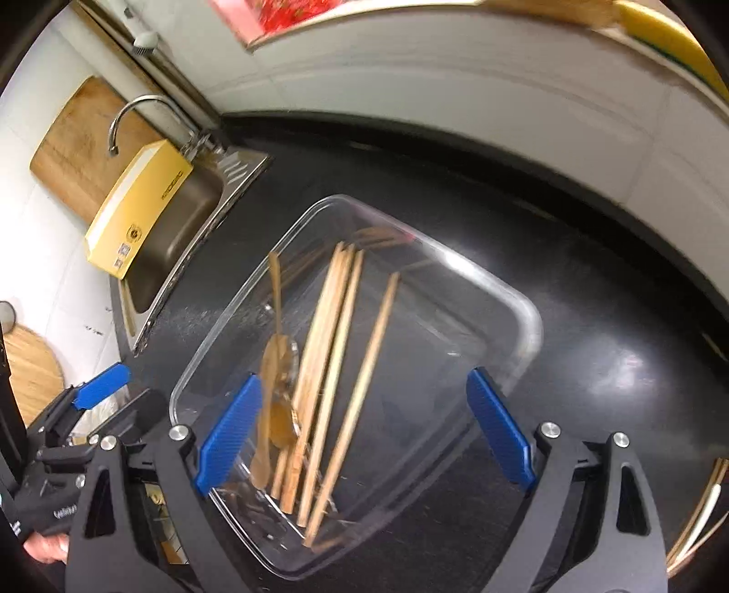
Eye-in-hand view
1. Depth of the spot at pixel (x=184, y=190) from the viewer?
19 inches
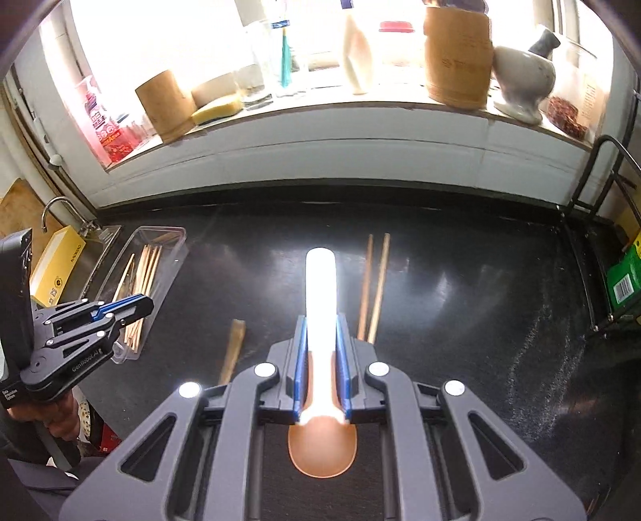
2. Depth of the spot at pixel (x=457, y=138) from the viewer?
11 inches
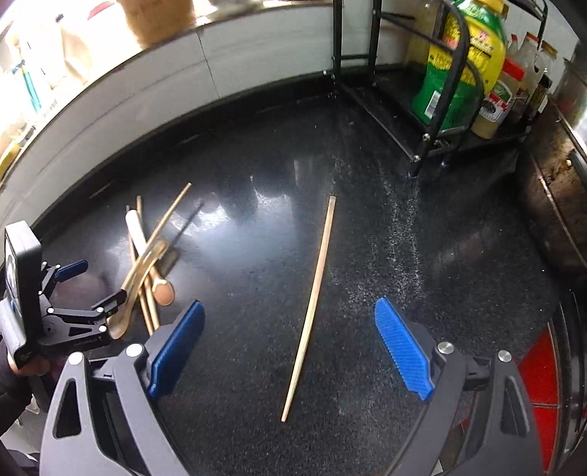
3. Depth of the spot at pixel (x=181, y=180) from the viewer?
12 inches
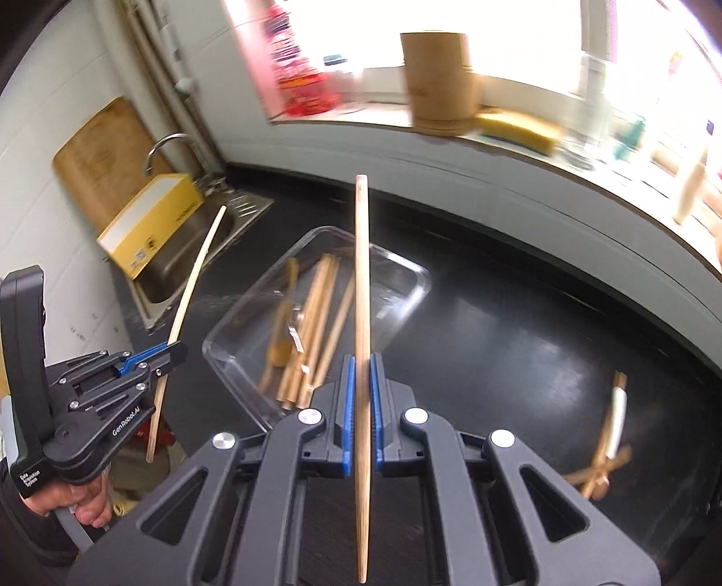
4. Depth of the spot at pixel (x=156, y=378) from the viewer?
6 inches
